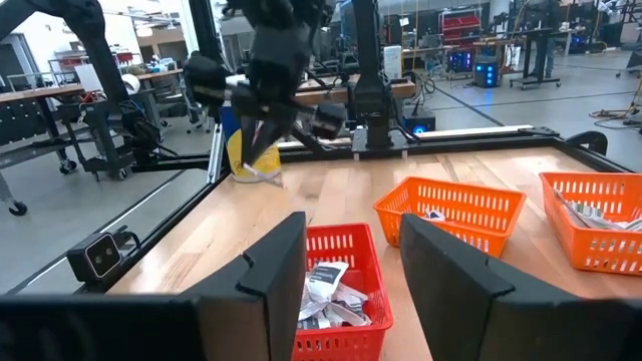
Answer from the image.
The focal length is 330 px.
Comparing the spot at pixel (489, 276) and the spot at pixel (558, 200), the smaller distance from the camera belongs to the spot at pixel (489, 276).
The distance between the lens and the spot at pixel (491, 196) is 17 inches.
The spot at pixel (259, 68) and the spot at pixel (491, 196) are 13 inches apart.
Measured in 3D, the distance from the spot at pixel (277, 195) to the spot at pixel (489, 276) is 24 inches.
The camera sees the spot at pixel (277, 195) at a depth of 26 inches.
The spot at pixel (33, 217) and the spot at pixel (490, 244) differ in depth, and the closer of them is the spot at pixel (490, 244).
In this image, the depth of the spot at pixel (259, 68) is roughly 13 inches.
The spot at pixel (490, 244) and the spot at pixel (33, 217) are 122 inches apart.
